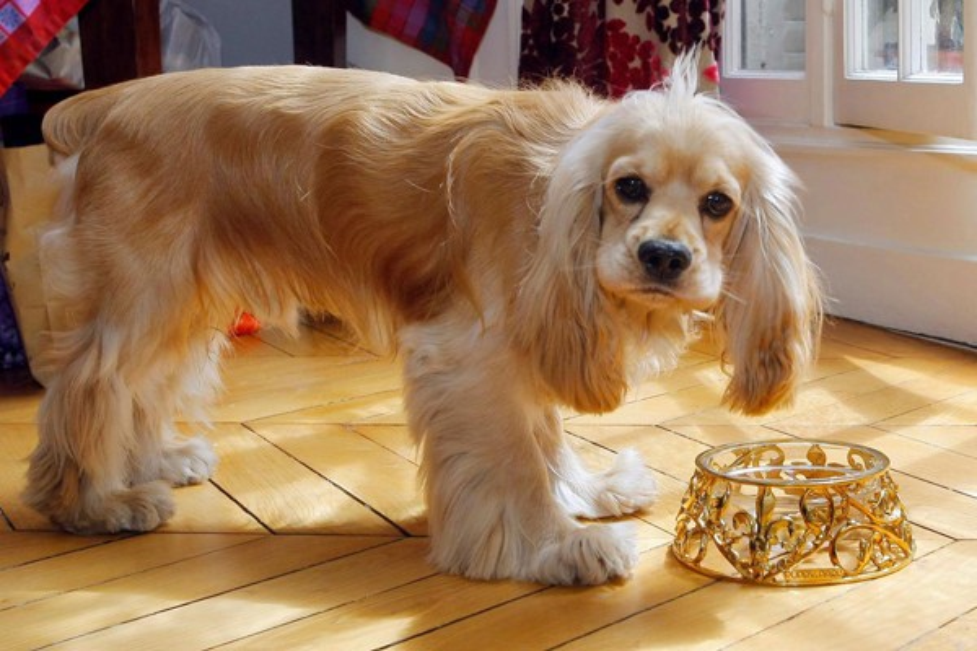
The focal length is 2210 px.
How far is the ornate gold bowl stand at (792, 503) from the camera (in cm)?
162.3
